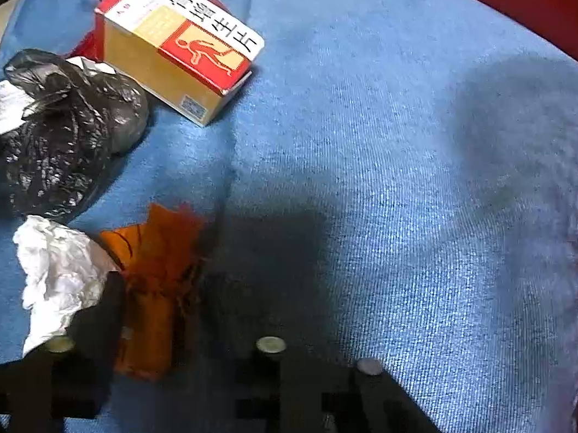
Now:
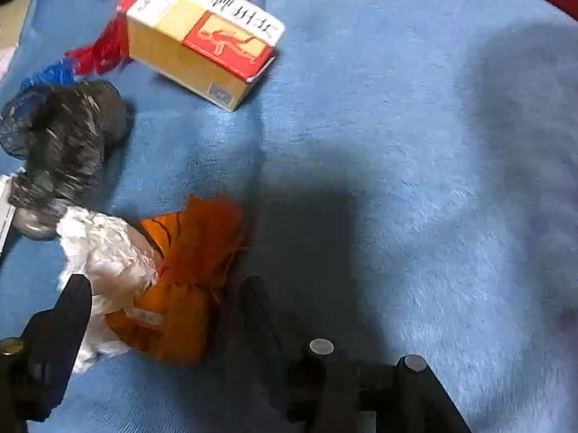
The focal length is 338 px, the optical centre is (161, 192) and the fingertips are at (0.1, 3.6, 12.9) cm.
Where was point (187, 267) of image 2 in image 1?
[151, 275]
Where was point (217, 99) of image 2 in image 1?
[190, 113]
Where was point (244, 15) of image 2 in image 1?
[224, 27]
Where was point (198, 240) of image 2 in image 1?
[160, 248]
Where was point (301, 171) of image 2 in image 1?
[272, 189]
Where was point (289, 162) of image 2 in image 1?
[260, 180]
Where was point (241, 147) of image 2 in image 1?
[212, 163]
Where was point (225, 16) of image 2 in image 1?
[205, 27]
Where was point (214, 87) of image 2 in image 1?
[187, 100]
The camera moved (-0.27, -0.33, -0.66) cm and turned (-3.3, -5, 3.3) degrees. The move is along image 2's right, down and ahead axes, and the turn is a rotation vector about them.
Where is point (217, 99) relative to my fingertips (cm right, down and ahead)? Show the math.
Match in image 1: (190, 113)
Lens distortion: too large to triangulate
Depth by eye ≈ 18.8 cm
Right of the camera ≈ 3.3 cm
Down from the camera ≈ -5.3 cm
Offset = (right, down, depth) − fingertips = (3.3, -5.3, 18.8) − (0.1, 3.6, 12.9) = (3.2, -8.9, 5.9) cm
Is that point where the fingertips would close? no
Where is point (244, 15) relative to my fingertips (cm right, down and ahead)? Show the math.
Match in image 1: (224, 27)
Lens distortion: too large to triangulate
Depth by eye ≈ 15.7 cm
Right of the camera ≈ 4.4 cm
Down from the camera ≈ -9.4 cm
Offset = (right, down, depth) − fingertips = (4.4, -9.4, 15.7) − (0.1, 3.6, 12.9) = (4.3, -13.0, 2.8) cm
Is that point where the fingertips would close? no
